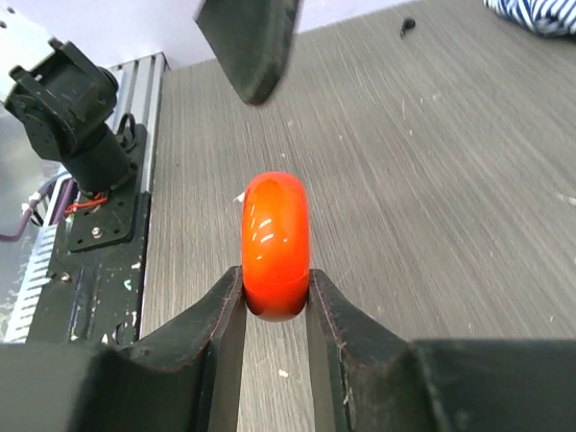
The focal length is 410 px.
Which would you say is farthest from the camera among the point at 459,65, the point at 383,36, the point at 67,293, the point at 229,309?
the point at 383,36

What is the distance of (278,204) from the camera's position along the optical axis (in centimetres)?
11.9

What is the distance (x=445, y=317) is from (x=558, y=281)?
3.37 inches

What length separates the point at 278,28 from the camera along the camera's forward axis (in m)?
0.101

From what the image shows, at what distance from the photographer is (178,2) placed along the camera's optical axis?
624mm

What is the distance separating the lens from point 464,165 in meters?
0.383

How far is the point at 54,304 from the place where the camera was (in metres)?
0.372

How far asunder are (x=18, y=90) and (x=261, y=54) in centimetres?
33.5

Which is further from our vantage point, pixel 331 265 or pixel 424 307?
pixel 331 265

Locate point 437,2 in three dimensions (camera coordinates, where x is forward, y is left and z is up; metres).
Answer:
(0.599, -0.216, 0.308)

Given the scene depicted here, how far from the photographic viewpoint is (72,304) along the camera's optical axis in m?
0.368

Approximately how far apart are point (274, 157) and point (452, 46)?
274 millimetres

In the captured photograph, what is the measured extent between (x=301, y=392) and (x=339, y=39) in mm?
492

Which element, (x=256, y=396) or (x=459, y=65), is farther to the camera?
(x=459, y=65)

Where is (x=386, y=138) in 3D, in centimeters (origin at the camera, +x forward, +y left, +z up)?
(43.0, -10.2, 8.1)

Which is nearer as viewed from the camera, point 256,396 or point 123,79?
point 256,396

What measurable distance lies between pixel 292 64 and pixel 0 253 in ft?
1.407

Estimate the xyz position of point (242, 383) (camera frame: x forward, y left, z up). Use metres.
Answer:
(0.290, 0.033, -0.120)

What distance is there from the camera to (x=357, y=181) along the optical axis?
1.308 ft

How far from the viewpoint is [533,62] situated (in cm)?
46.2

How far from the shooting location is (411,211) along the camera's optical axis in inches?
14.19

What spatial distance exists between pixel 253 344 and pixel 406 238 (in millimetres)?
152

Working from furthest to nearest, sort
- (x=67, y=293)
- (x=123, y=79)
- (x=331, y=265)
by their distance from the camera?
(x=123, y=79)
(x=67, y=293)
(x=331, y=265)
